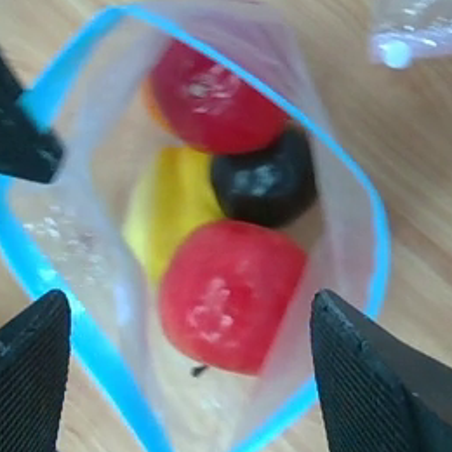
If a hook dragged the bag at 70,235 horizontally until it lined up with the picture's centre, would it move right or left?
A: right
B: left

A

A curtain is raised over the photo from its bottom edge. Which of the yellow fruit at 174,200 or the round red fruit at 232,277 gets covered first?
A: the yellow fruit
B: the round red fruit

B

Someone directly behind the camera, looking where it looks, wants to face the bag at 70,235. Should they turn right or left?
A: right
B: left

B

